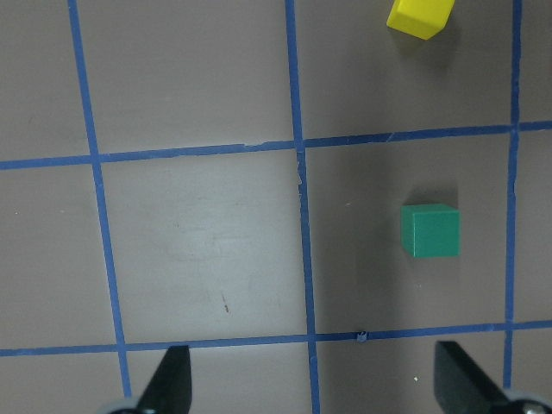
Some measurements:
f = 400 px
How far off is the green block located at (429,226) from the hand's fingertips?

303 millimetres

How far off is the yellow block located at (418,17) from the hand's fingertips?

354 millimetres

